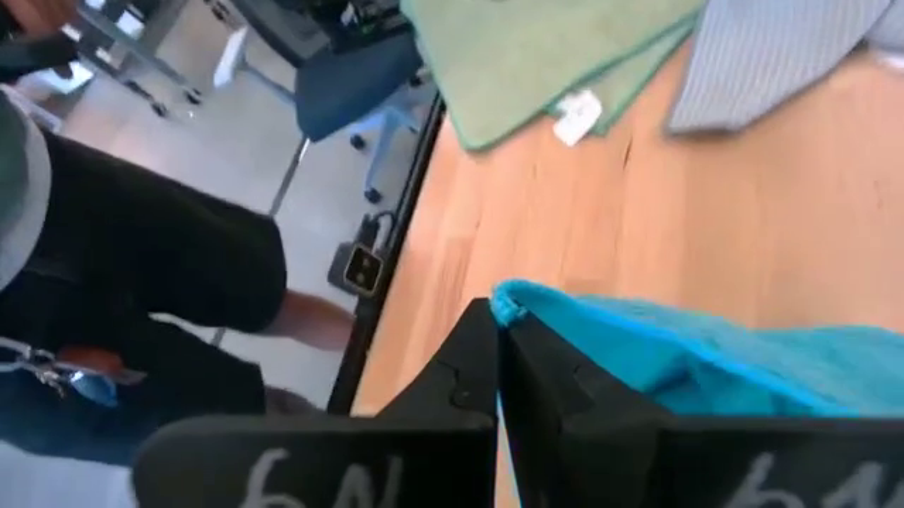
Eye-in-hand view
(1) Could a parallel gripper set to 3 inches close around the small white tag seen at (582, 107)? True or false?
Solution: true
